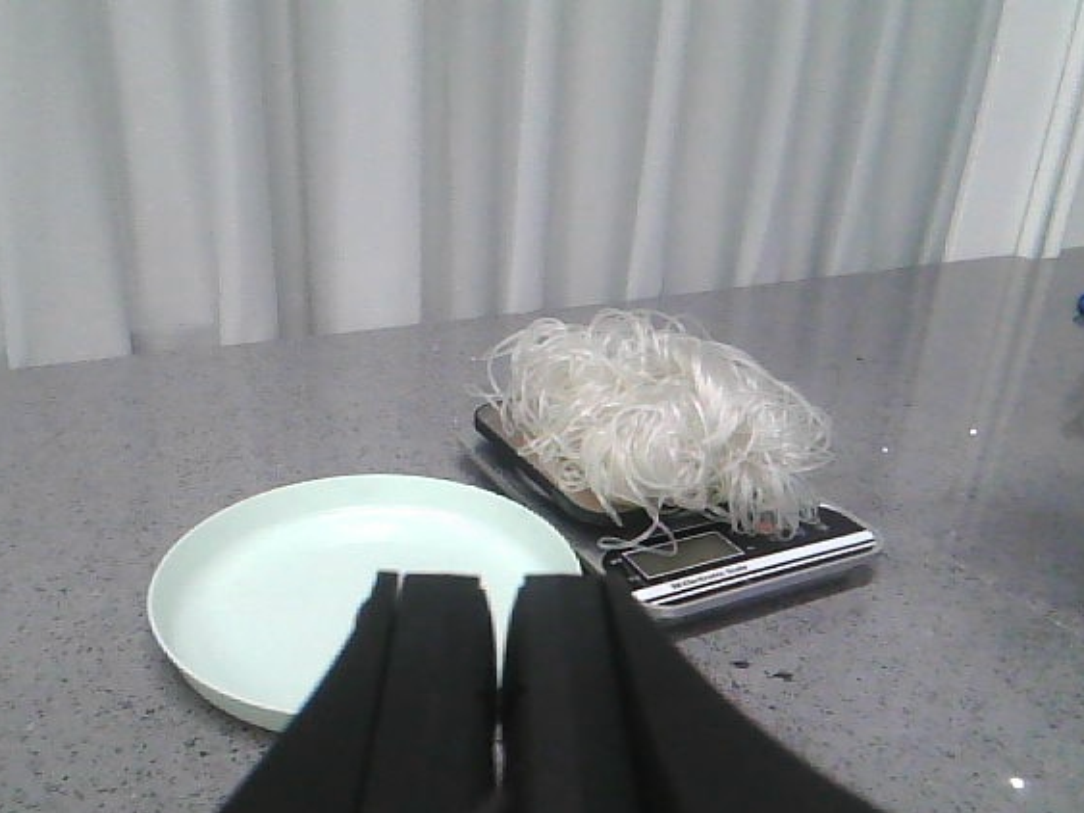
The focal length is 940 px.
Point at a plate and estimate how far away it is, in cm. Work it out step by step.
Pixel: (257, 596)
Opposite edges: (159, 642), (553, 529)
Apparent size = √((553 - 159)² + (642 - 529)²) = 410 px
True size ≈ 18.2 cm
Distance from the camera = focal length × true size / apparent size = 940 × 18.2 / 410 = 41.7 cm
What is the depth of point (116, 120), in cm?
67.3
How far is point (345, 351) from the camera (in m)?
0.75
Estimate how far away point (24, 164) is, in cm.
63.7
